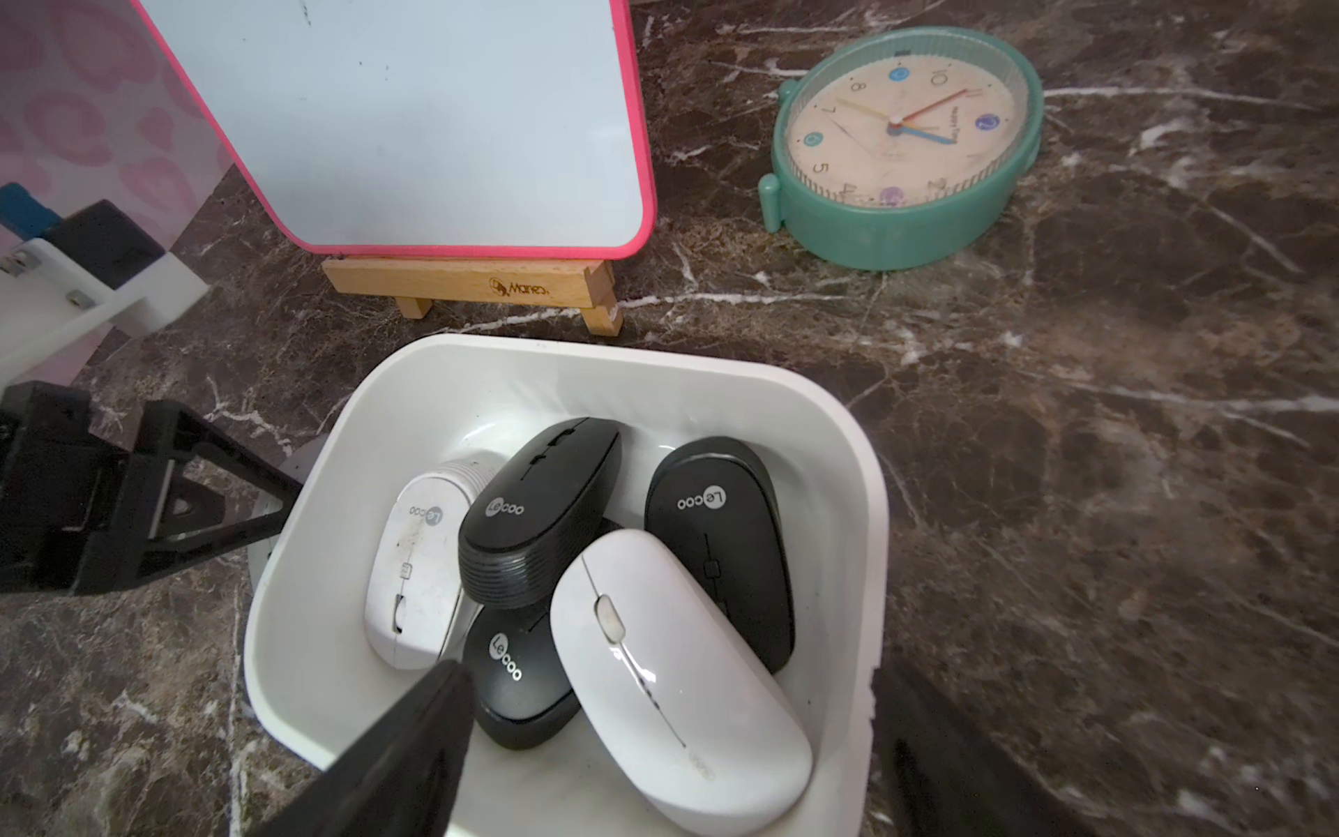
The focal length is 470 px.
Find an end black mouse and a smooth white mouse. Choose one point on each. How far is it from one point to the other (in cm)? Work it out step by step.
End black mouse: pixel (713, 515), depth ≈ 19.3 cm
Smooth white mouse: pixel (685, 704), depth ≈ 15.4 cm
Gap across the image ≈ 5.2 cm
Depth gap = 19.3 − 15.4 = 3.9 cm
Total distance = √(gap across the image² + depth gap²) = √(5.2² + 3.9²) = 6.5 cm
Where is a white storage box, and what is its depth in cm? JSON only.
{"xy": [457, 393], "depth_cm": 25.4}
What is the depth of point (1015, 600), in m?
0.182
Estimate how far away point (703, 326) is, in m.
0.271
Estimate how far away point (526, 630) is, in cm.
19.7
